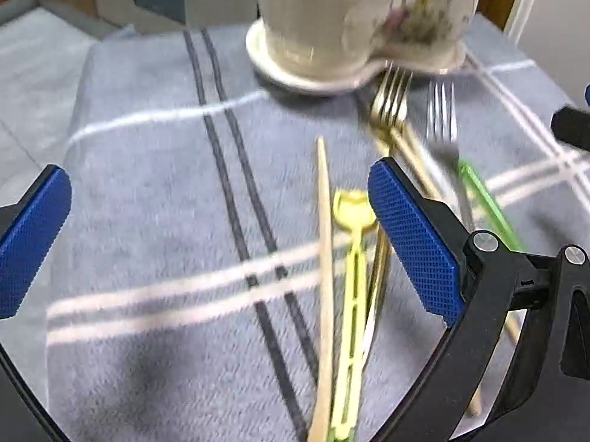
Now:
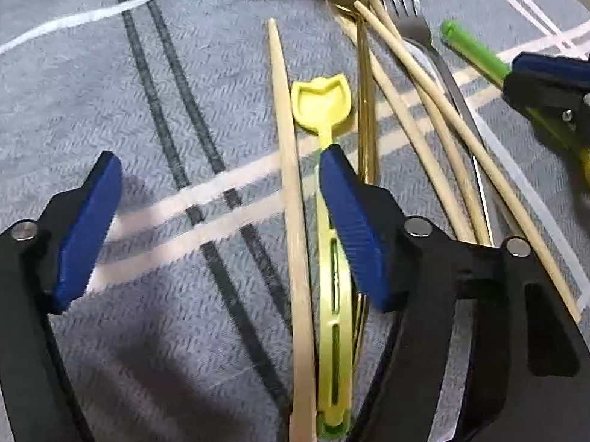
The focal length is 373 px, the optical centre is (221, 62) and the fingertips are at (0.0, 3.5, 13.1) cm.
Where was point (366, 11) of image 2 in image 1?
[398, 137]
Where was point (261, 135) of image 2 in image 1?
[307, 228]
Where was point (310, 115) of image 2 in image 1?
[346, 217]
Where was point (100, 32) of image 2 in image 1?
[185, 130]
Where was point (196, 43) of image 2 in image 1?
[263, 150]
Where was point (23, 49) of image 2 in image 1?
[117, 133]
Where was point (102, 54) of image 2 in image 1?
[187, 149]
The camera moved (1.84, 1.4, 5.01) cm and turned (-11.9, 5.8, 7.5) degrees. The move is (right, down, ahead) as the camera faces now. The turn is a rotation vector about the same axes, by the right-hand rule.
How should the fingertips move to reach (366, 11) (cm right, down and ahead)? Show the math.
In image 1: (398, 137)
Lens distortion: too large to triangulate
Estimated depth ≈ 17.9 cm
Right of the camera ≈ 7.4 cm
Down from the camera ≈ -2.6 cm
Offset = (right, down, depth) - fingertips = (7.4, -2.6, 17.9) - (0.0, 3.5, 13.1) = (7.4, -6.1, 4.8) cm
Would the fingertips close on that exact spot? no
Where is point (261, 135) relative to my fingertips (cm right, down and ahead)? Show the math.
In image 1: (307, 228)
Lens distortion: too large to triangulate
Estimated depth ≈ 14.5 cm
Right of the camera = (x - centre x) × depth / focal length = (261 - 221) × 14.5 / 373 = 1.6 cm
Down from the camera = (y - centre y) × depth / focal length = (135 - 62) × 14.5 / 373 = 2.8 cm
Offset = (right, down, depth) - fingertips = (1.6, 2.8, 14.5) - (0.0, 3.5, 13.1) = (1.6, -0.7, 1.4) cm
Would the fingertips close on that exact spot? no
